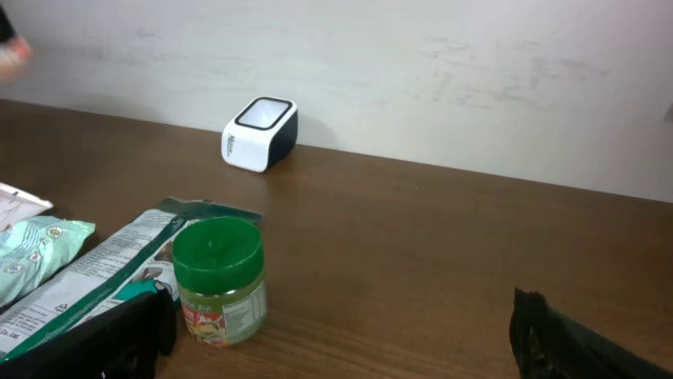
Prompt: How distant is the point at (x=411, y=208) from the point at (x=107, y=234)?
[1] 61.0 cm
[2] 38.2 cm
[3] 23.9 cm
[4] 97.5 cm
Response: 2

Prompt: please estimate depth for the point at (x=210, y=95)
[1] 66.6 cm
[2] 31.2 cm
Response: 1

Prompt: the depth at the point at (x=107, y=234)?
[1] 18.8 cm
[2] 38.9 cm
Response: 2

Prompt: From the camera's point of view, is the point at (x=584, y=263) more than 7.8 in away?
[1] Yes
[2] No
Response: 1

